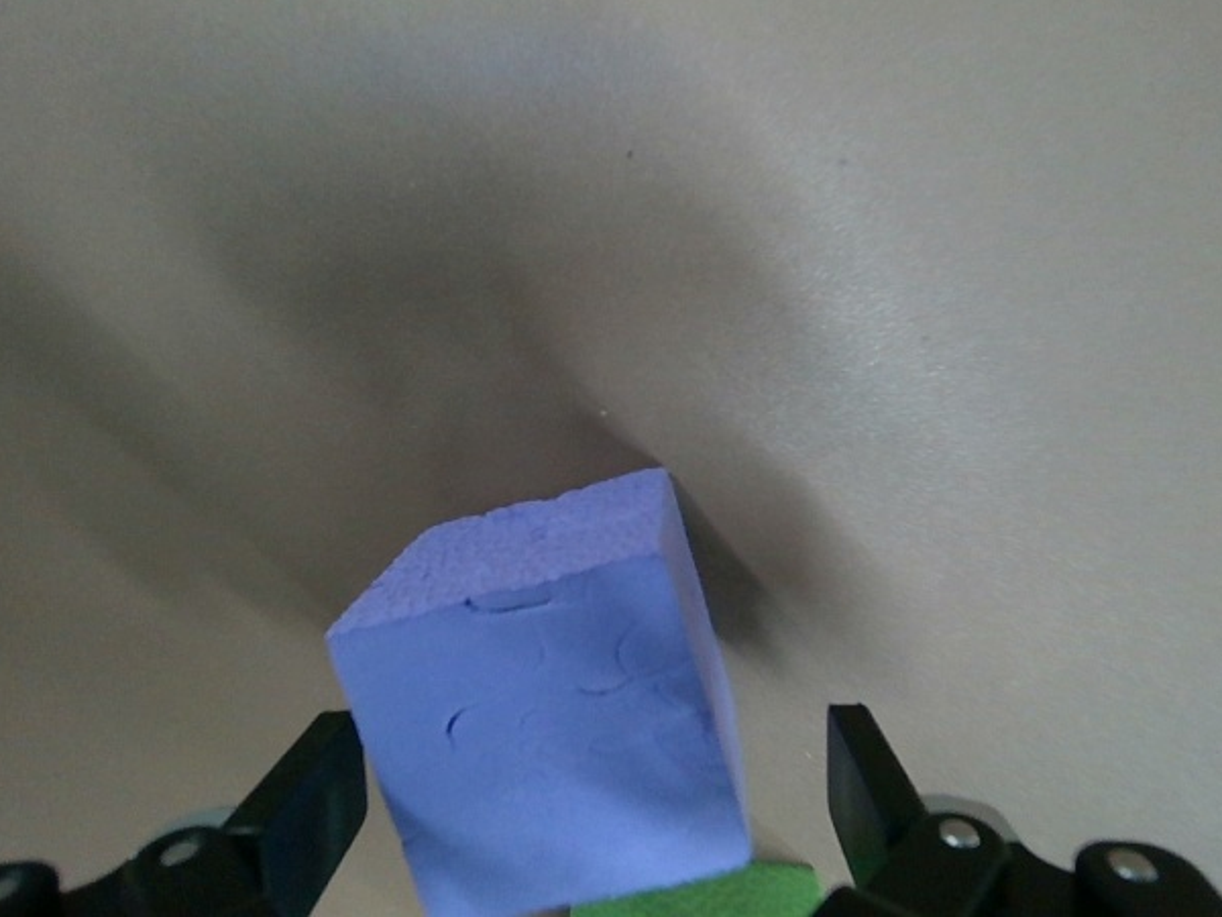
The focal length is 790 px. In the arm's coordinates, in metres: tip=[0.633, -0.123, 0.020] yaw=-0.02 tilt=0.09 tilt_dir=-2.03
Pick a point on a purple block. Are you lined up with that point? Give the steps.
Purple block: at (530, 663)
Where the gripper would land: (598, 718)
Error right in the picture ≈ -0.006 m
Error up in the picture ≈ 0.032 m
Picture right, in the arm's axes = (cos(yaw), sin(yaw)) = (cos(-0.02), sin(-0.02)) = (1.000, -0.020)
Picture up, in the arm's axes = (-sin(yaw), cos(yaw)) = (0.020, 1.000)
Move = error right × picture right + error up × picture up = -0.006 × (1.000, -0.020) + 0.032 × (0.020, 1.000) = (-0.005, 0.032) m
Goal = tip + move = (0.633, -0.123) + (-0.005, 0.032) = (0.628, -0.091) m
Distance to move = √((-0.005)² + 0.032²) = 0.032 m
Lined up (within 0.02 m)? 0.032 ≥ 0.02, so no
